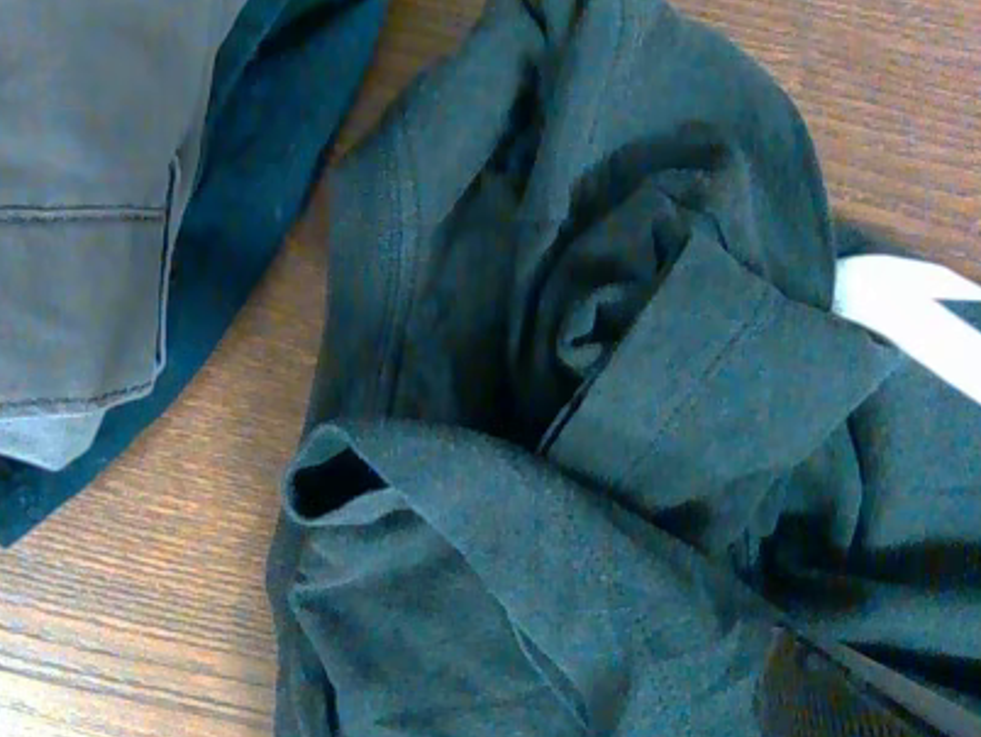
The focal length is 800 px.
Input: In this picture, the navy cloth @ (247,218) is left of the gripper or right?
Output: Should be left.
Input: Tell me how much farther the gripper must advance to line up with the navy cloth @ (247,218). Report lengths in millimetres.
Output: Approximately 145 mm.
